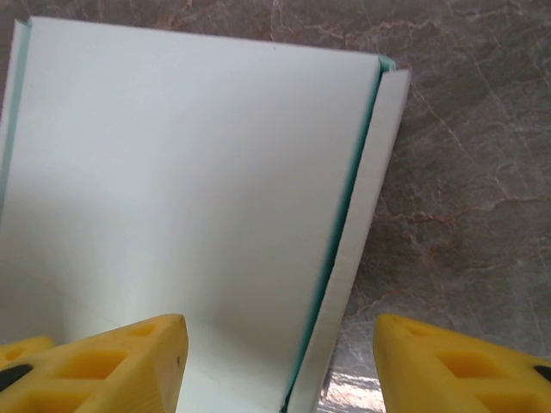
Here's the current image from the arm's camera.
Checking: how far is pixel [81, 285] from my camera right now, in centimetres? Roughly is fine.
Around 12 centimeters.

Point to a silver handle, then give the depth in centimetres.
This photo doesn't show any silver handle.

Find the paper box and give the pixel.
[188, 171]

